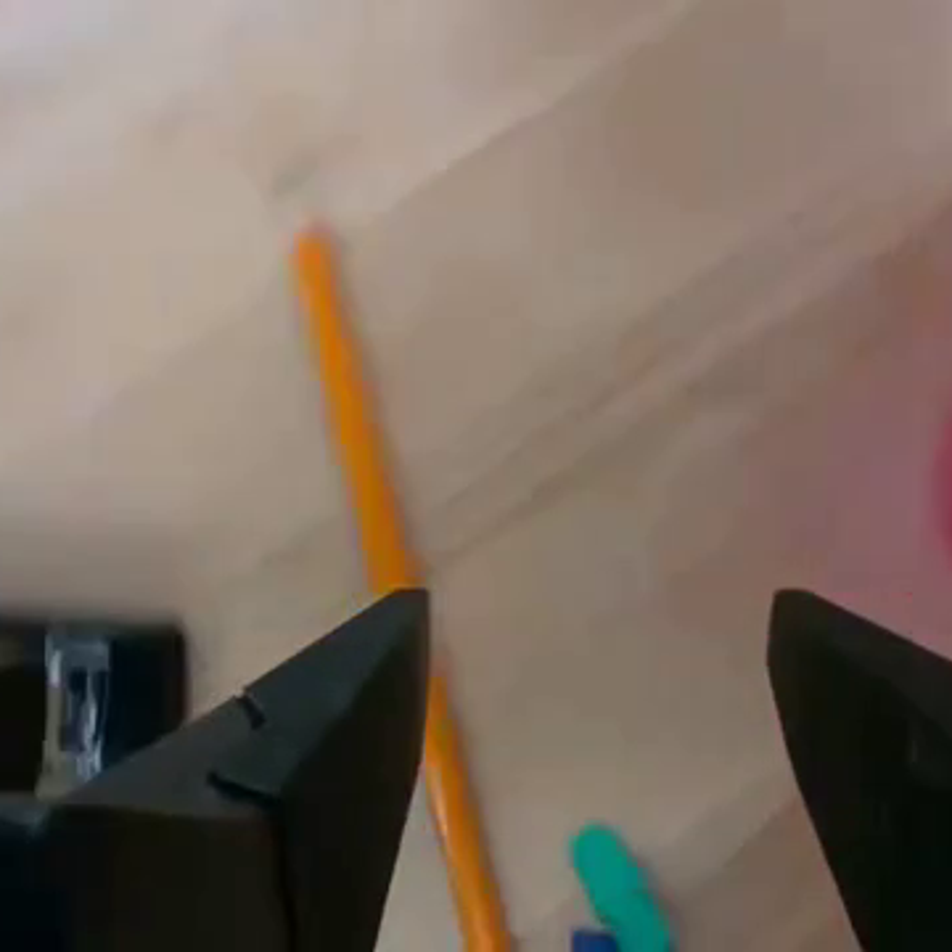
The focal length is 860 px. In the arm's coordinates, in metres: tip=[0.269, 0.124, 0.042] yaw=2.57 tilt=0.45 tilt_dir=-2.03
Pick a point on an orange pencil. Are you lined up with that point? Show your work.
Orange pencil: at (379, 540)
Going straight down, the gripper lands at: (606, 610)
Error right in the image ≈ -0.046 m
Error up in the image ≈ 0.014 m
Image right, in the arm's axes = (cos(yaw), sin(yaw)) = (cos(2.57), sin(2.57)) = (-0.841, 0.541)
Image up, in the arm's axes = (-sin(yaw), cos(yaw)) = (-0.541, -0.841)
Move = error right × image right + error up × image up = -0.046 × (-0.841, 0.541) + 0.014 × (-0.541, -0.841) = (0.031, -0.037) m
New position = tip + move = (0.269, 0.124) + (0.031, -0.037) = (0.300, 0.087) m
Distance to move = √(0.031² + (-0.037)²) = 0.048 m
Lined up (within 0.02 m)? 0.048 ≥ 0.02, so no
